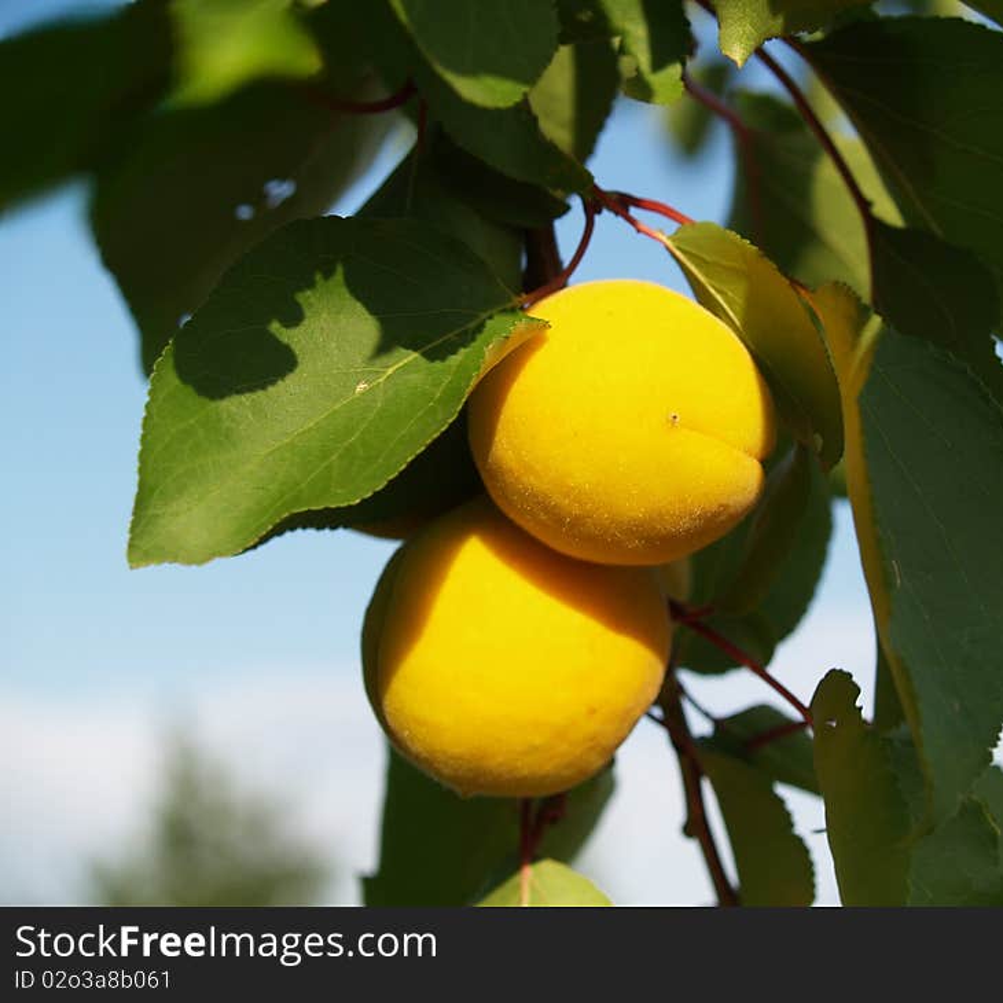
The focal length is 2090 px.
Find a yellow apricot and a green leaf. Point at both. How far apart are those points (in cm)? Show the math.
Yellow apricot: pixel (623, 426), depth: about 31.3 cm
Green leaf: pixel (943, 537), depth: about 29.2 cm
Difference across the image: about 4.7 cm
Depth difference = 31.3 - 29.2 = 2.1 cm
Distance = sqrt(difference across the image^2 + depth difference^2) = sqrt(4.7^2 + 2.1^2) = 5.1 cm
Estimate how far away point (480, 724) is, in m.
0.33
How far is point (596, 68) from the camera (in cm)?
39.0
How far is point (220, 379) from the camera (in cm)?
30.0
